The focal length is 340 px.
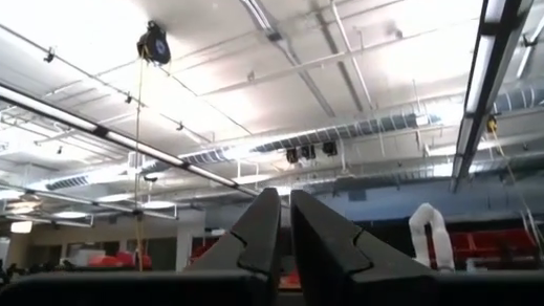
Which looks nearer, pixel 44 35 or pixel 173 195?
pixel 44 35

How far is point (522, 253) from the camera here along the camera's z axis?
135.45 inches

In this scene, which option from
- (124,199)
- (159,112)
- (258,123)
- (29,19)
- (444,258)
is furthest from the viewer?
(124,199)

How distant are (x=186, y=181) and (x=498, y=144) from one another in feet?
15.358

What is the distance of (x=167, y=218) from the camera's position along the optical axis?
18.885 feet

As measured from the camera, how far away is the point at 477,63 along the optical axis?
7.104 feet

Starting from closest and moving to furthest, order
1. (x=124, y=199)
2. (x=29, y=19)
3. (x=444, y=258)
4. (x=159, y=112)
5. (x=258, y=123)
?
(x=444, y=258) → (x=29, y=19) → (x=159, y=112) → (x=258, y=123) → (x=124, y=199)

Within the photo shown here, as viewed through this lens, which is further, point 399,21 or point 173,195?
point 173,195

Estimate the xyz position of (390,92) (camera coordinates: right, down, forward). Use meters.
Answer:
(1.356, -0.695, 3.964)

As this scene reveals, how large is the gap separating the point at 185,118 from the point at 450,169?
3877 mm

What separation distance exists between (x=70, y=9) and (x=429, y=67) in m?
3.395

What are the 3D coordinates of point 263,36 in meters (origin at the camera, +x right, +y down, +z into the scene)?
(-0.082, -1.073, 3.100)

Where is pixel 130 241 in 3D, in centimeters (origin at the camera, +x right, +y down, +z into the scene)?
(-235.0, 146.8, 550.6)

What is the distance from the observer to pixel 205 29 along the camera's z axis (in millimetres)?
2987

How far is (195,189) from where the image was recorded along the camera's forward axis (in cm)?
572.2

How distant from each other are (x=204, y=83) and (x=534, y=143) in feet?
14.877

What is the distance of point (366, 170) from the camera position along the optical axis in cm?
536.4

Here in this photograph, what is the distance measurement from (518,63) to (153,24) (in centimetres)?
353.8

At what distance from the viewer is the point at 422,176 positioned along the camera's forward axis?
5260mm

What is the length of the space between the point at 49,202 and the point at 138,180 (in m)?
1.647

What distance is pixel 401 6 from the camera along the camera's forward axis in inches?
110.35

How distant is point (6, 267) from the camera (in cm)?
506.1

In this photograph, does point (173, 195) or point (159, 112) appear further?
point (173, 195)
